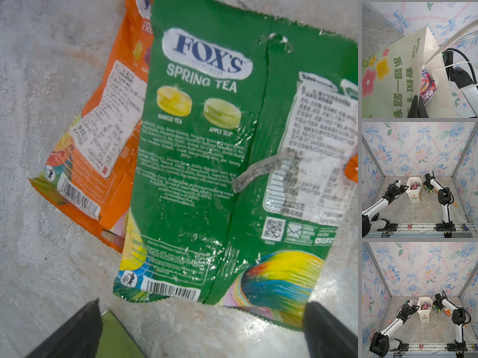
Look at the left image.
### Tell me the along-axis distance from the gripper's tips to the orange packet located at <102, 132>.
approx. 7.4 centimeters

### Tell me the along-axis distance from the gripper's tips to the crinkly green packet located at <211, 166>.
approx. 4.0 centimeters

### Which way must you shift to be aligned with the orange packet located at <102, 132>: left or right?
left

